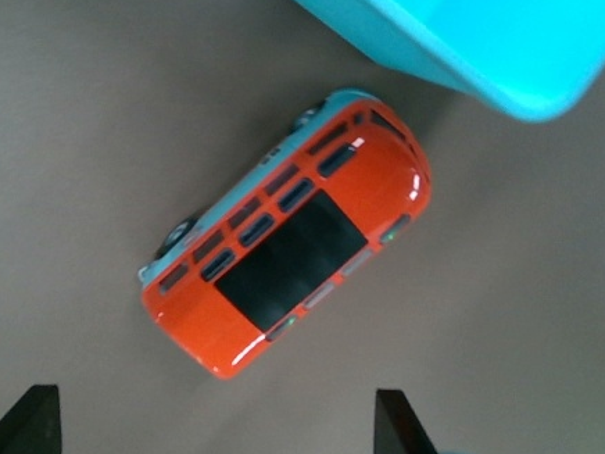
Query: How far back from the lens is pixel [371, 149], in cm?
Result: 18.9
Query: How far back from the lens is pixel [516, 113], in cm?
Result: 13.9
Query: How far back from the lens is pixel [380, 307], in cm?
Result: 26.5
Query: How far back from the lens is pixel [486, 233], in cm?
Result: 26.5
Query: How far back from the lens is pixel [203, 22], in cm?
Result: 20.9
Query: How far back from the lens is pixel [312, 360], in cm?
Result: 26.5
